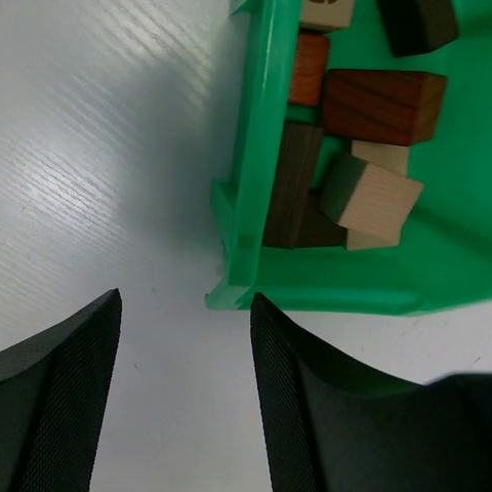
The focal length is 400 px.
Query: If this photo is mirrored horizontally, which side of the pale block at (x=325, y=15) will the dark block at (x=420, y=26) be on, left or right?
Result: left
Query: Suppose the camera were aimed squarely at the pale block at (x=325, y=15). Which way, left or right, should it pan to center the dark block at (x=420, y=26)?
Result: right
